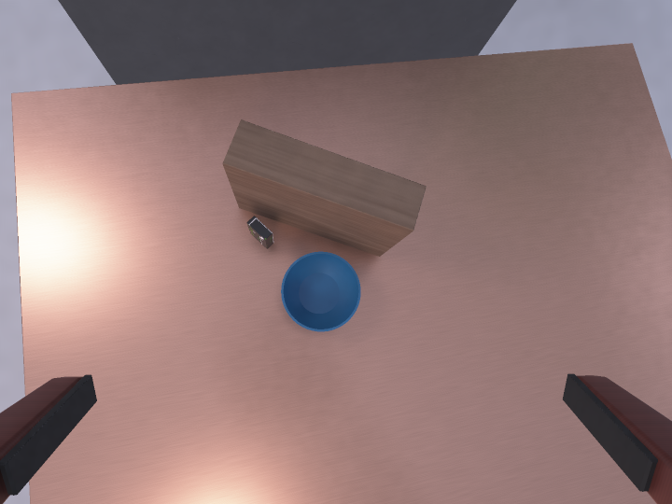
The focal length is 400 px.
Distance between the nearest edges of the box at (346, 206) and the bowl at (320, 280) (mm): 23
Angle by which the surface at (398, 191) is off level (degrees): 0
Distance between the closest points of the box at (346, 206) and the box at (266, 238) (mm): 16
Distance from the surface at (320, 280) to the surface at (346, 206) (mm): 147
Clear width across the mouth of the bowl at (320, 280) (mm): 88
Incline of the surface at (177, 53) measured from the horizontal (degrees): 90
